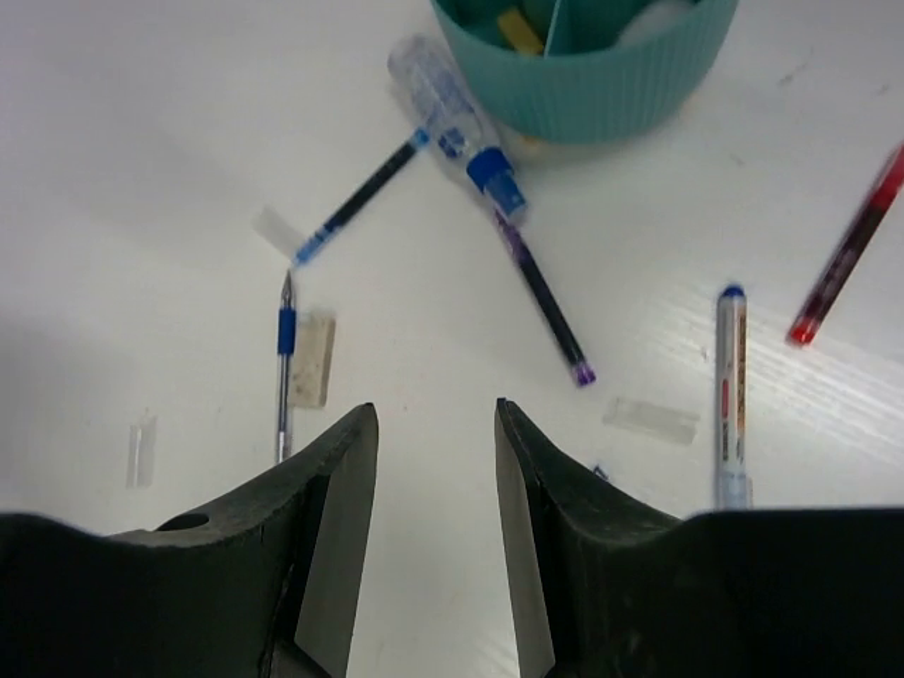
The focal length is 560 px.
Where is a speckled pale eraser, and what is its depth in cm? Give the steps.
Location: (312, 359)
Edges: (305, 407), (317, 312)
Size in the image = √((317 - 305)² + (407 - 312)²) = 96 px
True size ≈ 5.9 cm
Depth = focal length × true size / size in the image = 560 × 5.9 / 96 = 34.4 cm
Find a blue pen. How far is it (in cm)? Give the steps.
Location: (387, 170)
Edges: (294, 263), (425, 132)
Size in the image = √((425 - 294)² + (263 - 132)²) = 185 px
True size ≈ 11.5 cm
Depth = focal length × true size / size in the image = 560 × 11.5 / 185 = 34.8 cm
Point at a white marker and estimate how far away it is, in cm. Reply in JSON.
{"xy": [732, 302], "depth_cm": 27.3}
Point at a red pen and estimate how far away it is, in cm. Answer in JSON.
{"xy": [865, 226], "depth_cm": 26.6}
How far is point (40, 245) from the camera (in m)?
0.42
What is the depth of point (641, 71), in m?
0.24
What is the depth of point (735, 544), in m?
0.03
